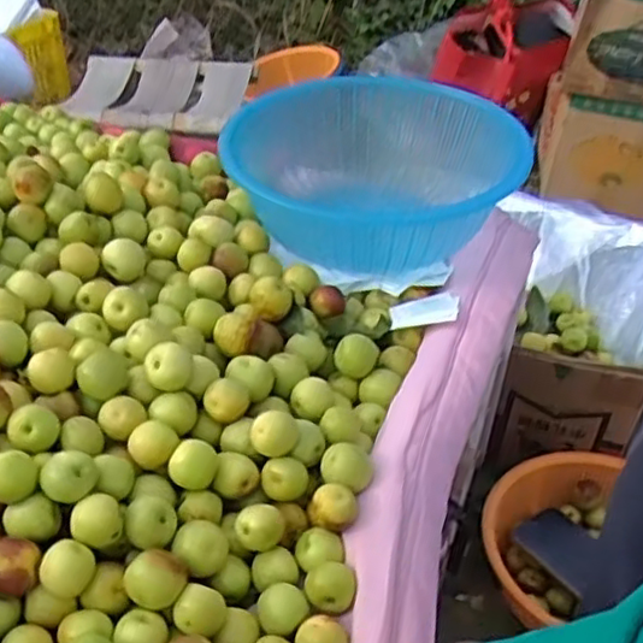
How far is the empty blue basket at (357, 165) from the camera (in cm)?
75.9
